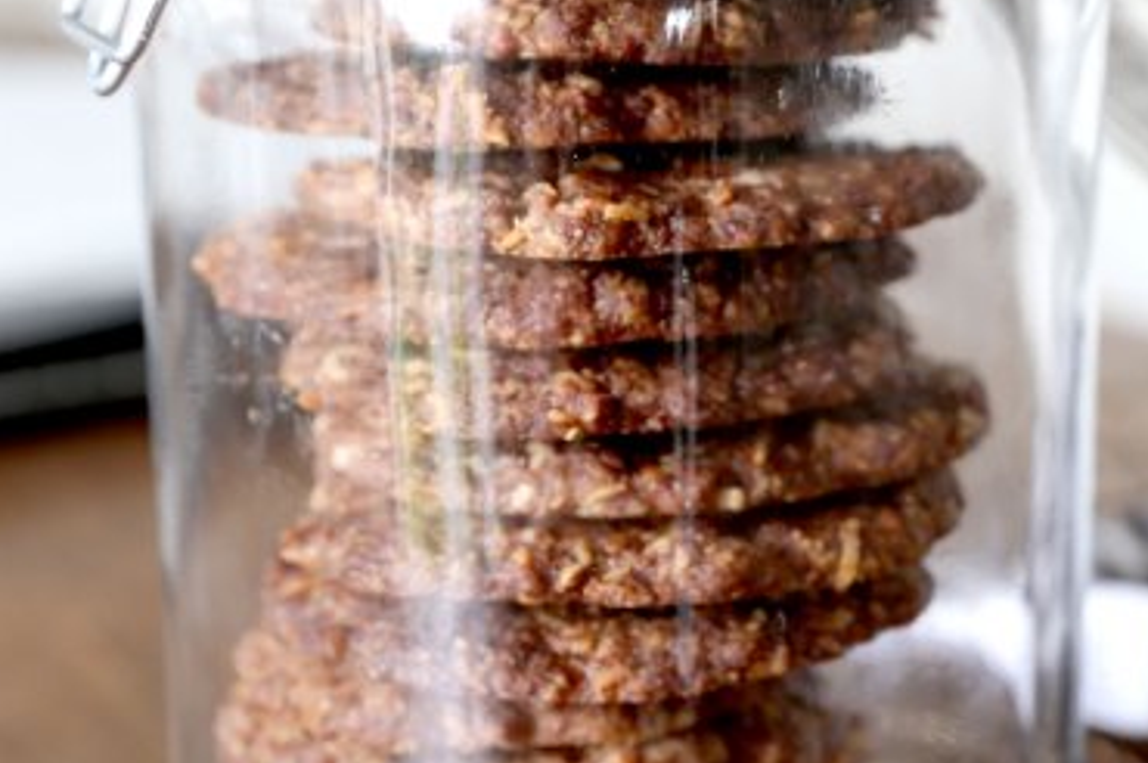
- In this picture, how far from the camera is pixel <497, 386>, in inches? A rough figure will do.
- Roughly 17 in.
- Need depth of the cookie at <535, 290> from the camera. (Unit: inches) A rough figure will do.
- Roughly 17 in.
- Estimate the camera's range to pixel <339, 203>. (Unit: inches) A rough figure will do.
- Roughly 18 in.
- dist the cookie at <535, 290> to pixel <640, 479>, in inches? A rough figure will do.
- Roughly 1 in.
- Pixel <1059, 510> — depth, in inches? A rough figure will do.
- Roughly 20 in.
